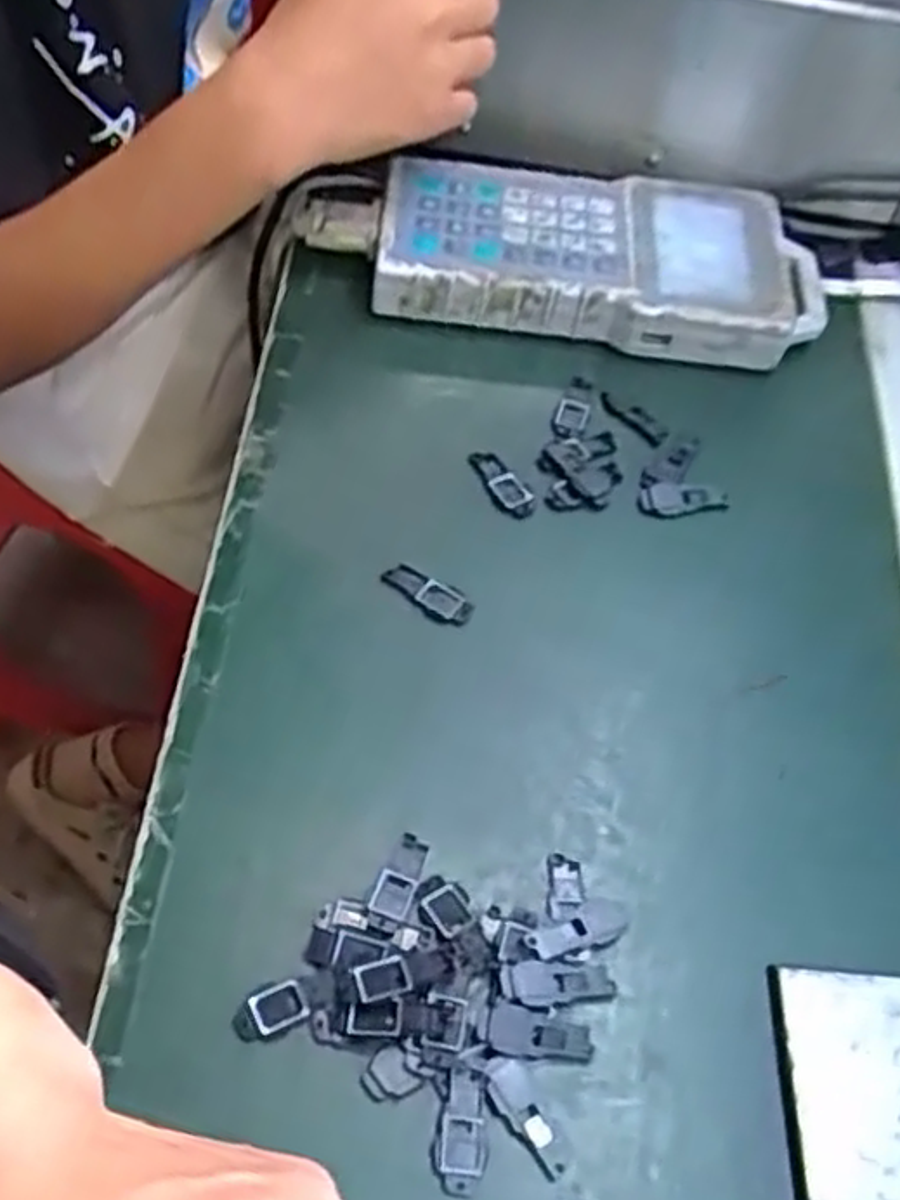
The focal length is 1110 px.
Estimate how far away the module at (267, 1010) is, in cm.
37.0
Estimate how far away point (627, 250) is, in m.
0.547
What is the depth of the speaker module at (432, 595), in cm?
46.6
